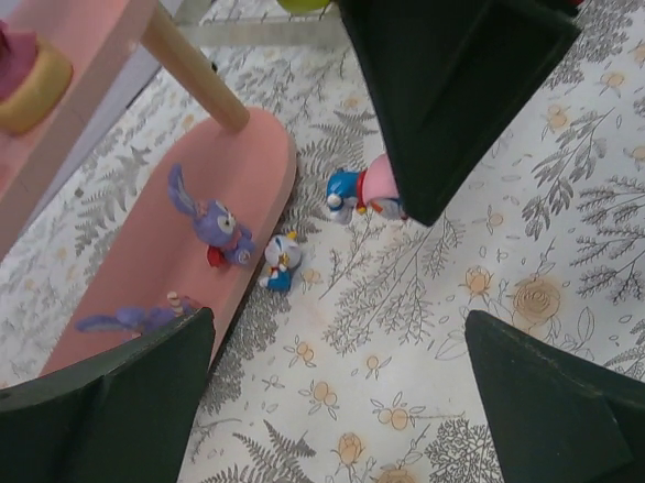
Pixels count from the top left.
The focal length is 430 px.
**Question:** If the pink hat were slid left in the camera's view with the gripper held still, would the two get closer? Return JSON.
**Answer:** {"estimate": "no"}

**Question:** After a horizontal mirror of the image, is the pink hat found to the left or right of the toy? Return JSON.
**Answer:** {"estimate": "right"}

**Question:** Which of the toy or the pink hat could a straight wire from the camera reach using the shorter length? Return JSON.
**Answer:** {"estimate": "the pink hat"}

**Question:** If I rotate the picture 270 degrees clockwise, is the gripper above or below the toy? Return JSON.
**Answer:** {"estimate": "above"}

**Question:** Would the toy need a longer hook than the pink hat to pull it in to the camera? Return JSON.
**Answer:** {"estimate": "yes"}

